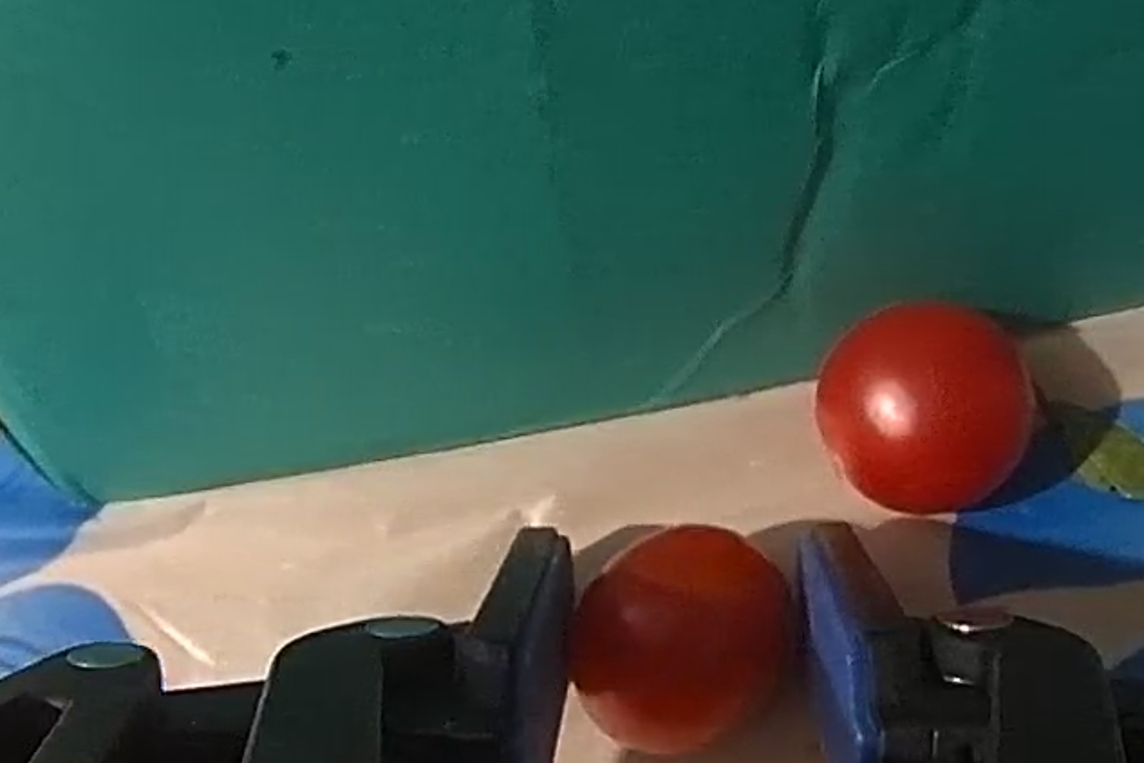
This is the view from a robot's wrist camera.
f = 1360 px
Input: How wide is the small red tomato at (918, 398), so I know how far to open the claw?
Output: 2.6 cm.
Input: What's the as-the-crow-flies distance from the teal box at (295, 62) to the small red tomato at (918, 398)?
Output: 8.5 cm.
